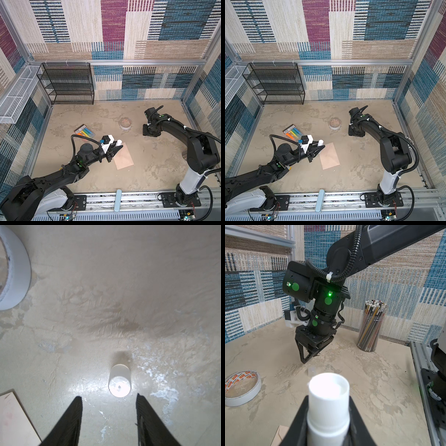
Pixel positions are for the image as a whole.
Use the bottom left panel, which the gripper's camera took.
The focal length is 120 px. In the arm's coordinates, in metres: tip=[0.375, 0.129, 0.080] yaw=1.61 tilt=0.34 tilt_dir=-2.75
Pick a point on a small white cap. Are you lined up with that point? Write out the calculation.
Small white cap: at (119, 383)
Spot straight below the gripper: (112, 378)
Gap right in the picture: about 0.007 m
Gap up in the picture: about -0.003 m
Picture right, in the arm's axes = (cos(yaw), sin(yaw)) = (cos(1.61), sin(1.61)) = (-0.039, 0.999)
Picture up, in the arm's axes = (-sin(yaw), cos(yaw)) = (-0.999, -0.039)
Move = gap right * picture right + gap up * picture up = 0.007 * (-0.039, 0.999) + (-0.003) * (-0.999, -0.039) = (0.003, 0.007) m
Goal = tip + move = (0.375, 0.129) + (0.003, 0.007) = (0.378, 0.136) m
Distance to move = sqrt(0.003^2 + 0.007^2) = 0.008 m
Lined up (within 0.02 m)? 0.008 < 0.02, so yes
